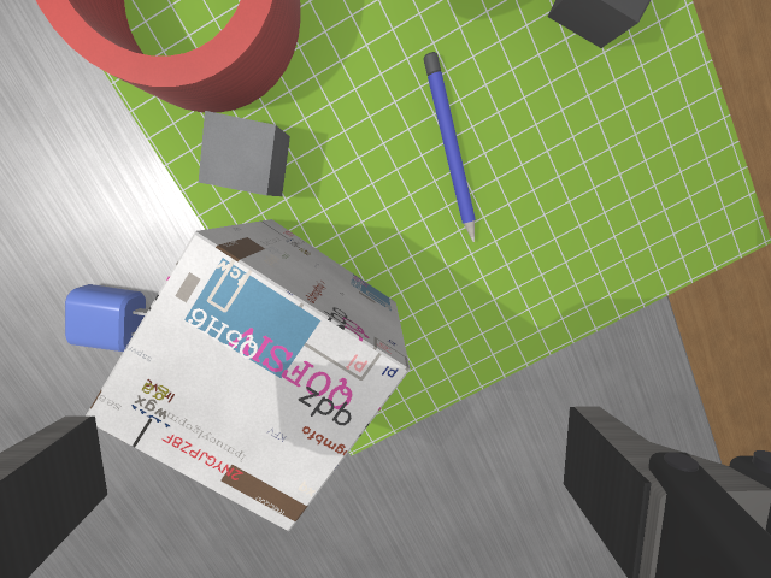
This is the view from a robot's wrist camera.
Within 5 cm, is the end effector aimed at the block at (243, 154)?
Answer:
No
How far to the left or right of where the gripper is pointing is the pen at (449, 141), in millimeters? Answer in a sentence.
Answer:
The lateral move that lines the hand up with the pen at (449, 141) is 48 mm to the right.
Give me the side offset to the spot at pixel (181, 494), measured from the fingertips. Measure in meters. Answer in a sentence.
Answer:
The lateral move that lines the hand up with the spot at pixel (181, 494) is 0.119 m to the left.
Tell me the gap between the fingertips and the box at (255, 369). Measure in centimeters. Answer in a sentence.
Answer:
Measured from the fingertips, the box at (255, 369) is 5.7 cm away.
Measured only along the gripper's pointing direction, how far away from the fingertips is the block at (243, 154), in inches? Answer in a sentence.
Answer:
Only counting the approach direction, the block at (243, 154) is forward of the fingertip plane by 4.4 in.
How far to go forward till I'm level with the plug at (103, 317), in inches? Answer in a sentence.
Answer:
The axial distance from the jaws to the plug at (103, 317) is 4.8 in.
